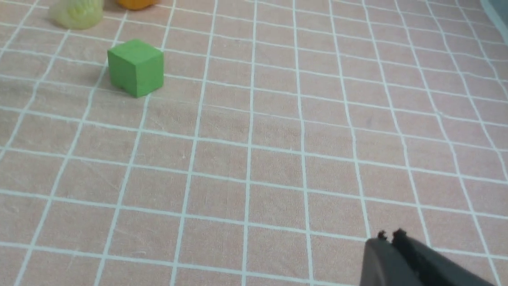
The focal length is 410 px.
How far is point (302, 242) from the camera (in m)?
0.30
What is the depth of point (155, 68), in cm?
36.3
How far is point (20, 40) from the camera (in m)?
0.39
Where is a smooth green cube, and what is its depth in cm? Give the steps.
Location: (134, 57)
Endpoints: (132, 40), (141, 96)
Size in the image = √((141 − 132)² + (96 − 40)²) = 57 px
Actual size ≈ 5.0 cm
Depth = focal length × actual size / size in the image = 410 × 5.0 / 57 = 36.0 cm
